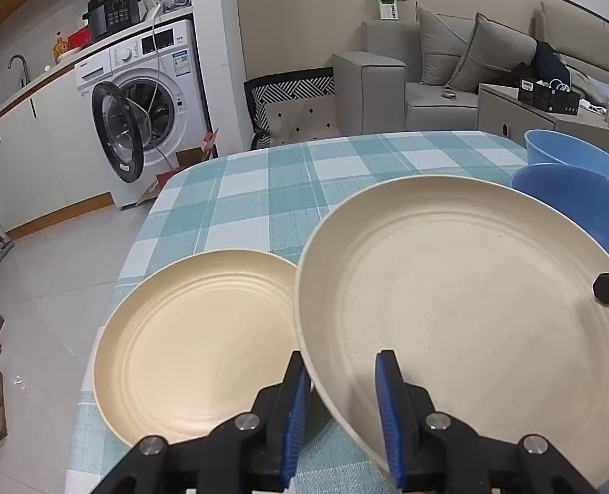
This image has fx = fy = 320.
Input: Check: the large cream plate at pixel (474, 311) nearer than 400 millimetres to camera? Answer yes or no.
Output: yes
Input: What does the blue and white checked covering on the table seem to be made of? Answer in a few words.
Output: Woven cloth
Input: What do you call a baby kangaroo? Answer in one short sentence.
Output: A baby kangaroo is called a joey.
Input: If you measured from the camera, would point (415, 275) or point (318, 5) be closer?
Output: I'd say point (415, 275).
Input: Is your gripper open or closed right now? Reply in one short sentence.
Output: My gripper is open, with a clear gap between its fingers.
Input: How far from the camera would you say the checked worktop at pixel (295, 190) is?
Output: Roughly 443 millimetres.
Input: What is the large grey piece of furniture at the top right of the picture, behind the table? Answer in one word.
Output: Sofa
